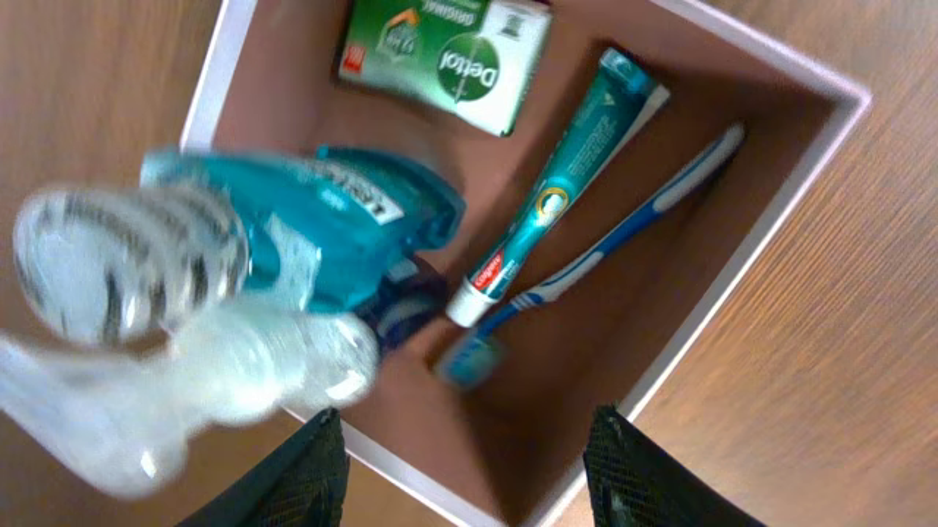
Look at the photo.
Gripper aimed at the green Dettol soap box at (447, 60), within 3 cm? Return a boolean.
false

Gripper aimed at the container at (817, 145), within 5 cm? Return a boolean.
false

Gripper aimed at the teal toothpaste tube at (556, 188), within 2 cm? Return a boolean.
false

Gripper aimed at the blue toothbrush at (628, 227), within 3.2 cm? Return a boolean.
false

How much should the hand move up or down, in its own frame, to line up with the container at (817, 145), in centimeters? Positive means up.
4.5

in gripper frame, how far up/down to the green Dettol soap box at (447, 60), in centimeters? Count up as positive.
6.1

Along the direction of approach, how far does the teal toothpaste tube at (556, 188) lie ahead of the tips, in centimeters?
14.2

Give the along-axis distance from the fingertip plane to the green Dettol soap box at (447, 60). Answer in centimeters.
15.5

